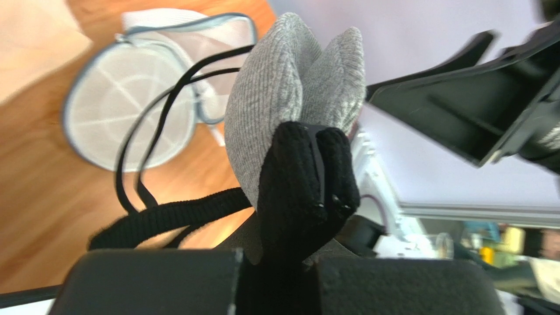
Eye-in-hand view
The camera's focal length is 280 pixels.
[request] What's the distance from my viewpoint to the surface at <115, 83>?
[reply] 30.7 centimetres
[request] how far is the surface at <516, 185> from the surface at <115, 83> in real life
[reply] 75.6 centimetres
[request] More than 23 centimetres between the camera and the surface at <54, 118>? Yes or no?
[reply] yes
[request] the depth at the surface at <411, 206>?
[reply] 80.6 centimetres
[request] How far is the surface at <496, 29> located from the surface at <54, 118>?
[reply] 63.3 centimetres
